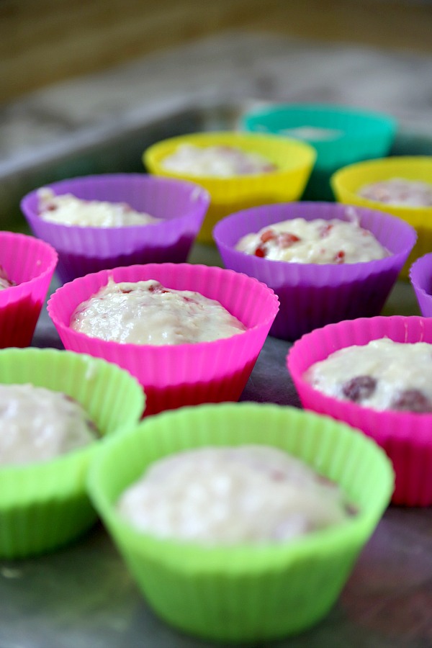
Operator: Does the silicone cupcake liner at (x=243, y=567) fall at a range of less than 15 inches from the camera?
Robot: Yes.
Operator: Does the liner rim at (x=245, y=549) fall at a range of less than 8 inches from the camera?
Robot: No.
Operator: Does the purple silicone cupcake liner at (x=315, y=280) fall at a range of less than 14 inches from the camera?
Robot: No.
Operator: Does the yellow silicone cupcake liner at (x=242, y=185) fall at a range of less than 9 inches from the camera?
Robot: No.
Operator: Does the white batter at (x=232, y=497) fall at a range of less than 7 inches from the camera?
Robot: No.
